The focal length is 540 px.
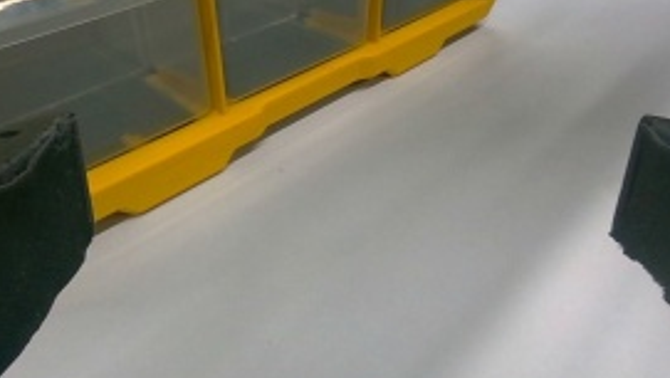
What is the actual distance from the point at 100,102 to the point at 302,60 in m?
0.12

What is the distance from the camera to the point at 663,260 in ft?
0.23

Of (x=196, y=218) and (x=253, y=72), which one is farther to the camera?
(x=253, y=72)

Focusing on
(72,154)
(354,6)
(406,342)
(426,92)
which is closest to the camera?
(72,154)

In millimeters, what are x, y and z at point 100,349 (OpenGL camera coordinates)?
(-81, -55, -186)

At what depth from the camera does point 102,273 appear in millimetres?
214

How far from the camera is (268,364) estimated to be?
183 mm

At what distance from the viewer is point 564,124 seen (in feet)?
1.01

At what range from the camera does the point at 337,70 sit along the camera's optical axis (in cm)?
31.0

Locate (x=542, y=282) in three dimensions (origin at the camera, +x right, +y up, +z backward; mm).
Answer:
(81, -36, -215)

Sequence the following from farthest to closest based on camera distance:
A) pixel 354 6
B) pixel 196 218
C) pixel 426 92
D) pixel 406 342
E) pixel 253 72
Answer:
1. pixel 426 92
2. pixel 354 6
3. pixel 253 72
4. pixel 196 218
5. pixel 406 342

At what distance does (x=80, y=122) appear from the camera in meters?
0.21

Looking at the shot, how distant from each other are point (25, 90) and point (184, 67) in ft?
0.23

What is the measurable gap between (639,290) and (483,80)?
0.18 meters

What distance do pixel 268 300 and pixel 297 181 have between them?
0.243 feet

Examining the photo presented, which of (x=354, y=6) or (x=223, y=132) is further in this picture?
(x=354, y=6)

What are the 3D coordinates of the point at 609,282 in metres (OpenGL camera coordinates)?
(0.106, -0.036, -0.215)

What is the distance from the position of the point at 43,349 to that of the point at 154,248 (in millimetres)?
56

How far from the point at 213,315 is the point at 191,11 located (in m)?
0.13

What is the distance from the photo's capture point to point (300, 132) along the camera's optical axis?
11.73 inches

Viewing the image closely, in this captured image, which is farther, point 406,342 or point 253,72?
point 253,72

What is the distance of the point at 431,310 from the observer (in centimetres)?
20.3

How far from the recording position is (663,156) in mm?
67
